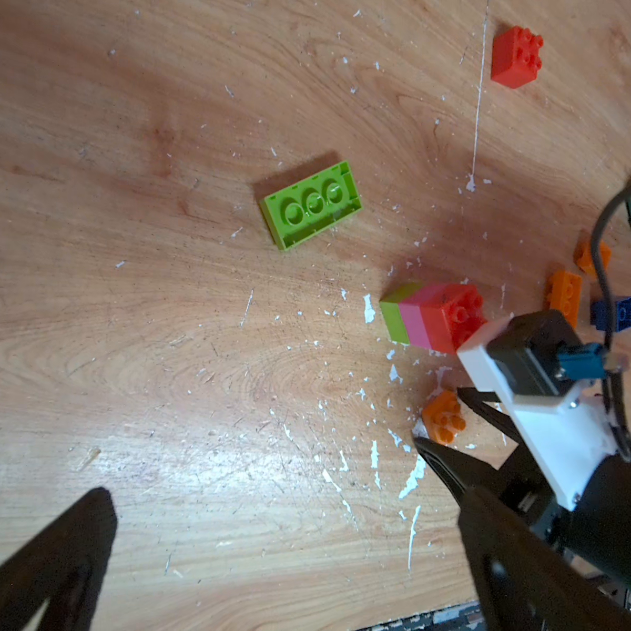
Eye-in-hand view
find the forward offset of the lime green lego brick at (312, 204) from the fingertips along the gripper's axis
Measure in meters. Roughly is fine.
Roughly 0.17 meters.
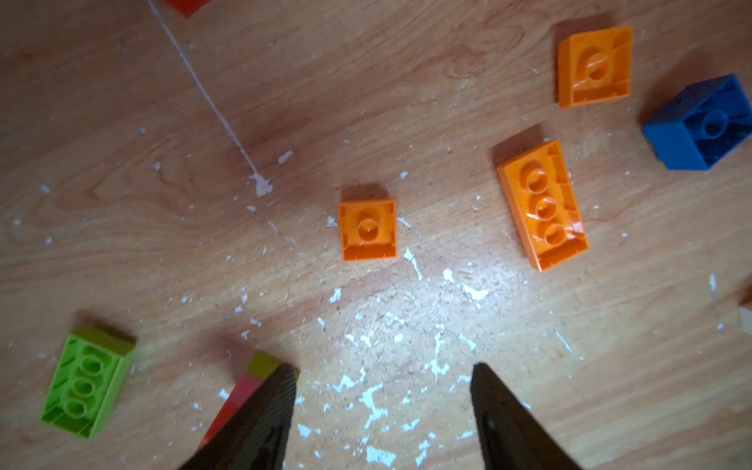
find the forward offset of the long lime green brick at (95, 359) from the fingertips along the gripper's axis
Measure in meters. Roughly is fine.
Roughly 0.04 meters.
